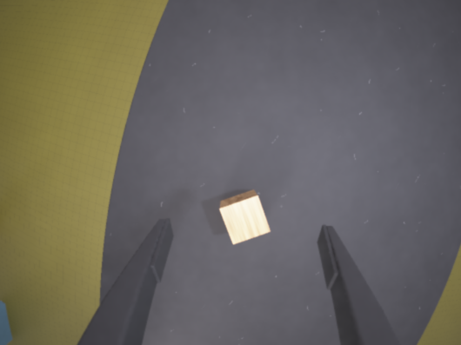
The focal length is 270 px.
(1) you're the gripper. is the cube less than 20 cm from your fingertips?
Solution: yes
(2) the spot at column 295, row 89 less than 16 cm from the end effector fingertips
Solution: no
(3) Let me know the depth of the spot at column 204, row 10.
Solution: 29.8 cm
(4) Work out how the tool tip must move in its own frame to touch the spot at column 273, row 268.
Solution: right by 2.7 cm, down by 16.9 cm and forward by 9.2 cm
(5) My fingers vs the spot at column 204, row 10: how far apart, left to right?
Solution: left by 5.7 cm
